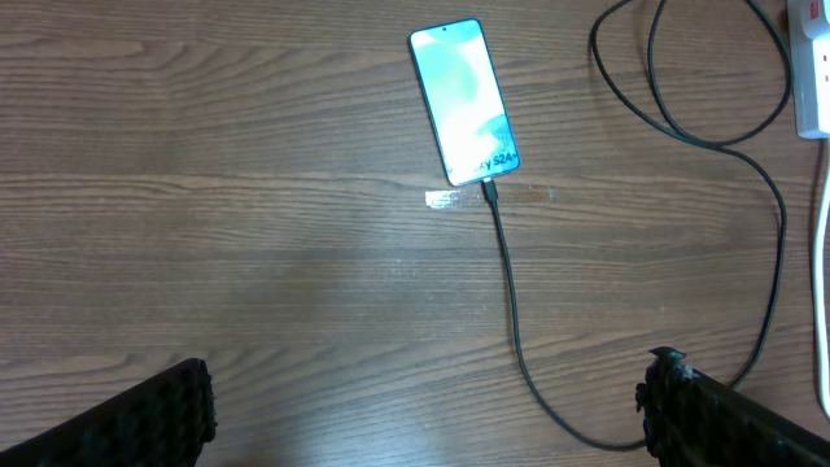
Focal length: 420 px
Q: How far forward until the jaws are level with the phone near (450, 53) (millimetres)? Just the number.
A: 378
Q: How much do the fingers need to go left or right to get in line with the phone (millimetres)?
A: 34 to the right
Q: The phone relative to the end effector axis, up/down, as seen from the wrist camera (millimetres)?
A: 49 up
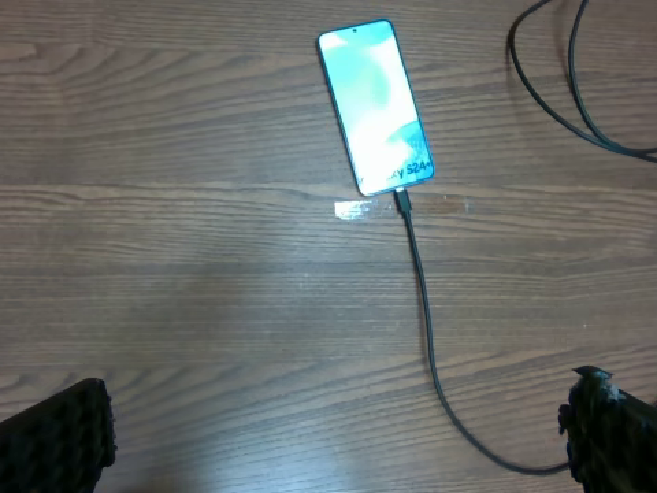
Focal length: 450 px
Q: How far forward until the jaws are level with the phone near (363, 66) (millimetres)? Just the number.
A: 375
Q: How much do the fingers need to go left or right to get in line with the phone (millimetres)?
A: 34 to the right
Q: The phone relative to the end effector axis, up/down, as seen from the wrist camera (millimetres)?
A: 41 up
